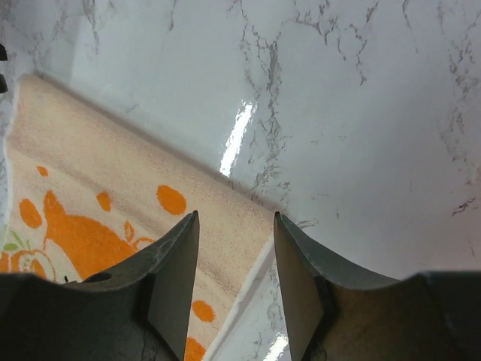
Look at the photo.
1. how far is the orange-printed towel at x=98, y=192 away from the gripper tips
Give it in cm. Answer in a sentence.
The orange-printed towel at x=98, y=192 lies roughly 16 cm from the fingertips.
